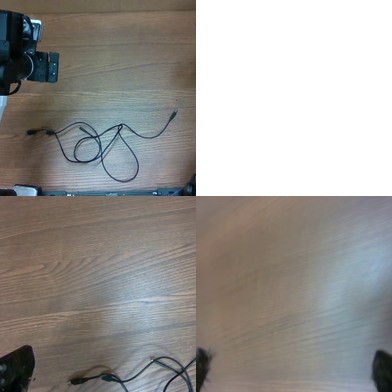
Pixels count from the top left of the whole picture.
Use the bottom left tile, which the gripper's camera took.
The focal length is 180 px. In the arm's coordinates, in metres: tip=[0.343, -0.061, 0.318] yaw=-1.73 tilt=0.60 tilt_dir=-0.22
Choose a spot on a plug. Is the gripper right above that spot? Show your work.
Plug: at (77, 380)
Where the gripper would land: (113, 328)
Error right in the picture: about -0.079 m
Error up in the picture: about -0.118 m
Picture right, in the arm's axes = (cos(yaw), sin(yaw)) = (cos(-1.73), sin(-1.73)) = (-0.159, -0.987)
Picture up, in the arm's axes = (-sin(yaw), cos(yaw)) = (0.987, -0.159)
Move = error right * picture right + error up * picture up = -0.079 * (-0.159, -0.987) + (-0.118) * (0.987, -0.159) = (-0.104, 0.097) m
Goal = tip + move = (0.343, -0.061) + (-0.104, 0.097) = (0.239, 0.036) m
Length of the move = sqrt((-0.104)^2 + 0.097^2) = 0.142 m
Lined up (within 0.02 m)? 0.142 >= 0.02, so no
